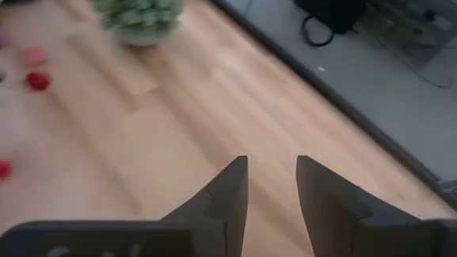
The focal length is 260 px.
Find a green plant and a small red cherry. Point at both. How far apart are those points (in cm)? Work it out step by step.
Green plant: at (138, 1), depth ≈ 37.8 cm
Small red cherry: at (37, 79), depth ≈ 37.6 cm
Gap in the image plane ≈ 18.9 cm
Depth gap = 37.8 - 37.6 = 0.2 cm
Total distance = √(gap in the image plane² + depth gap²) = √(18.9² + 0.2²) = 18.9 cm
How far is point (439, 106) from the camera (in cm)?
216.8
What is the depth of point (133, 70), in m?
0.44
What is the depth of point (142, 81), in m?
0.43
